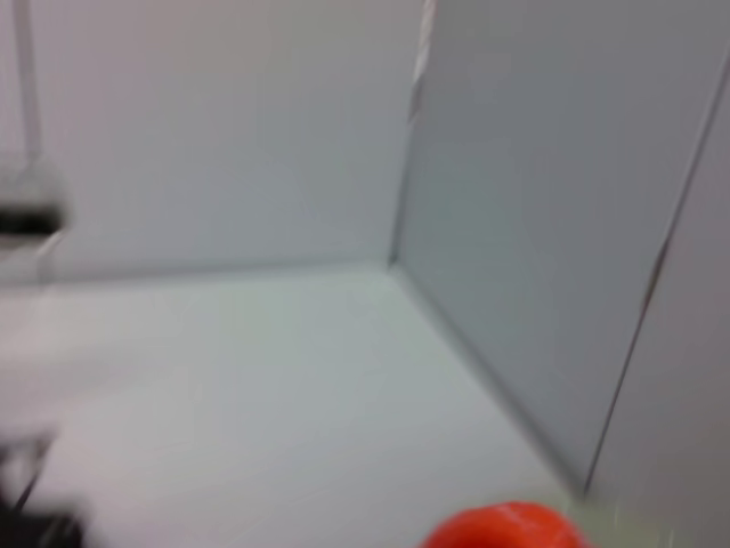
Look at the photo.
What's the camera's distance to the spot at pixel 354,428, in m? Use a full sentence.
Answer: The spot at pixel 354,428 lies at roughly 0.604 m from the camera.
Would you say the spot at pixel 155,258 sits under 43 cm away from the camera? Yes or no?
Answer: no
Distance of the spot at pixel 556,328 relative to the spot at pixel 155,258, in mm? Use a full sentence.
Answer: Measured in 3D, the distance from the spot at pixel 155,258 to the spot at pixel 556,328 is 447 mm.
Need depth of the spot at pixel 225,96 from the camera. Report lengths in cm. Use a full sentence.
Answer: The z-distance from the camera to the spot at pixel 225,96 is 72.1 cm.
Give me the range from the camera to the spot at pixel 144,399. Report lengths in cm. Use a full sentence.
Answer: The spot at pixel 144,399 lies at roughly 60.7 cm from the camera.
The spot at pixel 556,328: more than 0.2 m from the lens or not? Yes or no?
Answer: yes
